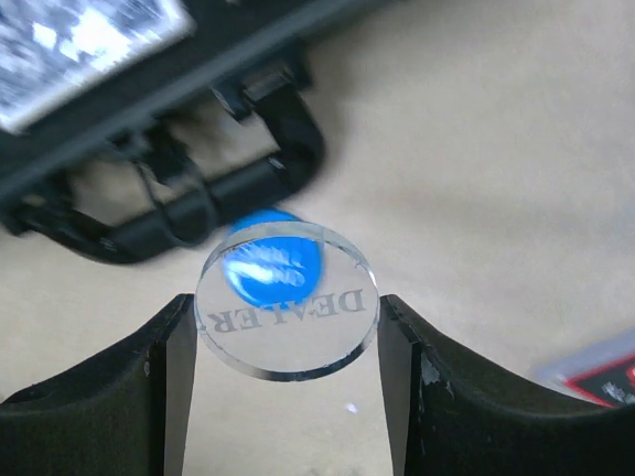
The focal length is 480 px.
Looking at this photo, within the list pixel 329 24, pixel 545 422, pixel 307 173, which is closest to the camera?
pixel 545 422

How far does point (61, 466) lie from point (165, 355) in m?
0.044

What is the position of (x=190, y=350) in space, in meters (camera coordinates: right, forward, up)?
(-0.034, 0.126, -0.030)

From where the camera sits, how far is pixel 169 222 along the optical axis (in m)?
0.223

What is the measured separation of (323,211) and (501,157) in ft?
0.276

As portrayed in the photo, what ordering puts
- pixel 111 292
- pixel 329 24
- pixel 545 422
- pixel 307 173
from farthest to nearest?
pixel 111 292
pixel 307 173
pixel 329 24
pixel 545 422

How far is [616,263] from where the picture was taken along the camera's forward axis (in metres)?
0.223

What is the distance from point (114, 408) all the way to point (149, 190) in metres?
0.162

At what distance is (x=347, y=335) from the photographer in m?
0.144

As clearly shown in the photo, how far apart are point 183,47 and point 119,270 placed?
139mm

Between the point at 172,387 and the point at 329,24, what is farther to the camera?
the point at 329,24

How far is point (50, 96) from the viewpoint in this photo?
0.180m

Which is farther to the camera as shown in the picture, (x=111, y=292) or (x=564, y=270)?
(x=111, y=292)

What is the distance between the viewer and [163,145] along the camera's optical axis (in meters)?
0.201

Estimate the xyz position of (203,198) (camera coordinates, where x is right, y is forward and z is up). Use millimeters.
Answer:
(-52, 216, 18)

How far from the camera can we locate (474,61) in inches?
8.27

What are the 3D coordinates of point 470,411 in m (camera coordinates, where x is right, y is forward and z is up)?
(0.022, 0.070, -0.025)

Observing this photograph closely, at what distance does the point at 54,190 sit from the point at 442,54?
177 millimetres

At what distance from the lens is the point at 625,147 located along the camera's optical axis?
0.690 feet

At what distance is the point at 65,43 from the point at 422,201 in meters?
0.162

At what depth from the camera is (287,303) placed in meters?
0.137

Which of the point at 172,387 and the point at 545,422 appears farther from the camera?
the point at 172,387

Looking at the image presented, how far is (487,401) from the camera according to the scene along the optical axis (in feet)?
0.225
